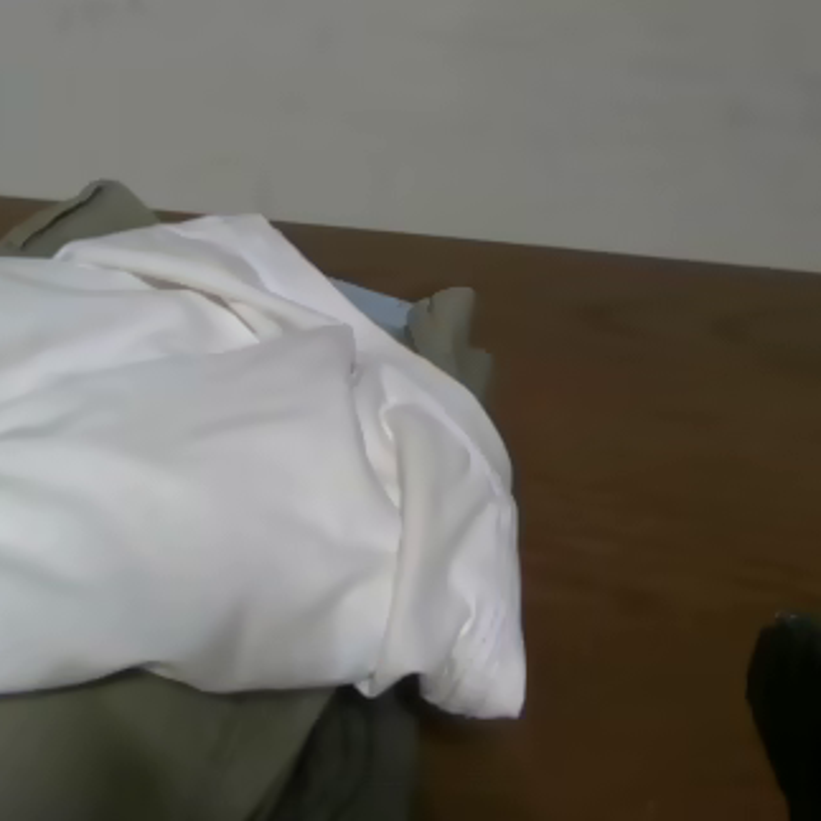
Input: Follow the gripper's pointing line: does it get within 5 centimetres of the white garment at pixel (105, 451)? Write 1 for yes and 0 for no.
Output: 0
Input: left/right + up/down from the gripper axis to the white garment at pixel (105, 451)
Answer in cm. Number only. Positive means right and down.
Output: [-7, 4]
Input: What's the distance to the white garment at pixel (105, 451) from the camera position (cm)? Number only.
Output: 21
